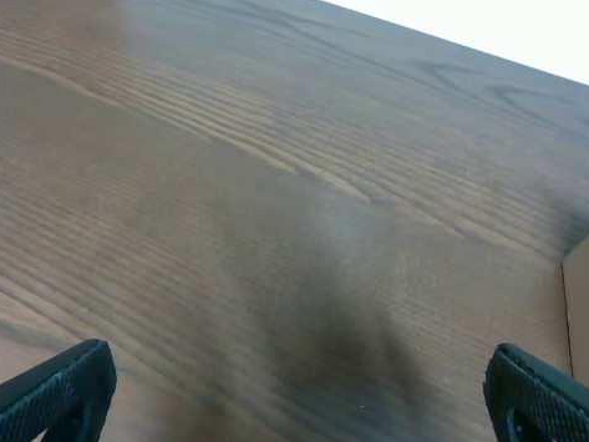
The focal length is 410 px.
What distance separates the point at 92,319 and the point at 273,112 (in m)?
0.27

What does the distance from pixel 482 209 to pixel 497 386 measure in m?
0.31

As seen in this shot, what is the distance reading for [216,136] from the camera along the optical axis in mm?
381

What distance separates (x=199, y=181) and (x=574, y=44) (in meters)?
0.50

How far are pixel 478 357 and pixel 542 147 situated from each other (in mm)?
308

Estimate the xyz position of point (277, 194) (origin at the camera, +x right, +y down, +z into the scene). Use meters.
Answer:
(-0.015, -0.022, 0.338)

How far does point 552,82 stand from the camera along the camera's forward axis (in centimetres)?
55.8

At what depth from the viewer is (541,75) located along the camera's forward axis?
0.56m

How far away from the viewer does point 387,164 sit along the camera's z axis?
0.39 m

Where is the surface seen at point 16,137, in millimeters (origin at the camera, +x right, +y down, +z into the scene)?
(-230, -69, 334)

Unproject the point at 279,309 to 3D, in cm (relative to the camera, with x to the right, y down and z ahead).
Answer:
(-1.0, 5.7, 26.1)

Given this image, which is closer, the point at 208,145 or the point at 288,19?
the point at 208,145

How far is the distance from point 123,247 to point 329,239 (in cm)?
14.7

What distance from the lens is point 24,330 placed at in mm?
225

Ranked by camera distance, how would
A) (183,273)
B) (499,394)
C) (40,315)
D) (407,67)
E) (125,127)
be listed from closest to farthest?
(499,394)
(40,315)
(183,273)
(125,127)
(407,67)

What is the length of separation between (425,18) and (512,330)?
43.6 cm

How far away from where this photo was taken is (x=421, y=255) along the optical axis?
12.38 inches

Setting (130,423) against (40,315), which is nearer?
(130,423)

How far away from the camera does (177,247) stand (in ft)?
0.93

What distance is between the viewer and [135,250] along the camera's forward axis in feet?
0.90

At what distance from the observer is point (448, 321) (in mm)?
275

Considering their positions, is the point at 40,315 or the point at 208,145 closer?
the point at 40,315

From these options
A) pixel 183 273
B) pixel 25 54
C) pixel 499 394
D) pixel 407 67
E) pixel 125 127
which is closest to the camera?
pixel 499 394
